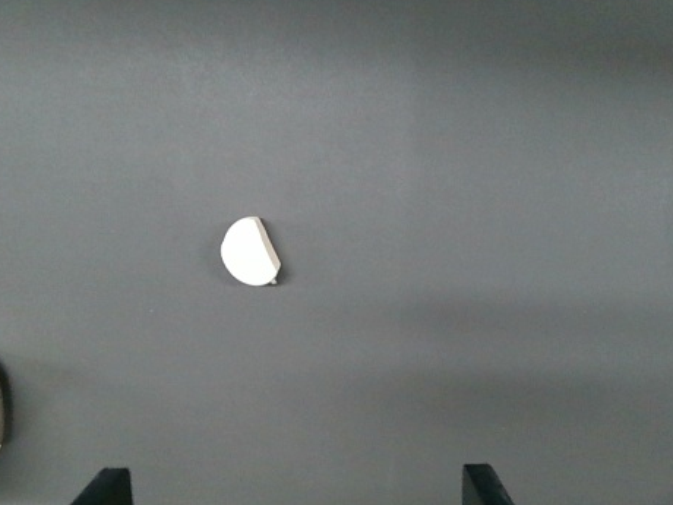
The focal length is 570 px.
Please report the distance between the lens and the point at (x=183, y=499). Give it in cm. 58.9 cm
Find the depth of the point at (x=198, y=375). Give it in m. 0.571 m
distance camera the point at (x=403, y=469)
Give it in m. 0.572 m
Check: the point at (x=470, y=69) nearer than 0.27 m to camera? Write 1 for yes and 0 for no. 0
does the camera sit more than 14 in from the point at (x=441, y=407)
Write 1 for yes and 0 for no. 1
